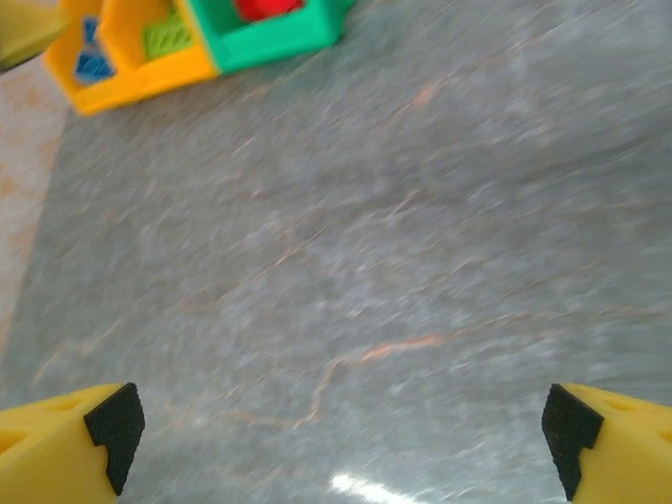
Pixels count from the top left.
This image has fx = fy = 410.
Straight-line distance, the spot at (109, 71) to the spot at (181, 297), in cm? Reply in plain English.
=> The direct distance between the spot at (109, 71) and the spot at (181, 297) works out to 28 cm.
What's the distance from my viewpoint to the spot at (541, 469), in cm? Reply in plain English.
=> Measured from the camera, the spot at (541, 469) is 21 cm away.
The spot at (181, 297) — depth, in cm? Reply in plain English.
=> The spot at (181, 297) is at a depth of 38 cm.
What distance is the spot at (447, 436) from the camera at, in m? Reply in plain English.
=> From where the picture was taken, the spot at (447, 436) is about 0.23 m away.
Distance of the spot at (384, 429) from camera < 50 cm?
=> Yes
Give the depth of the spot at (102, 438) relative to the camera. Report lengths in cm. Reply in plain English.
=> The z-distance from the camera to the spot at (102, 438) is 8 cm.
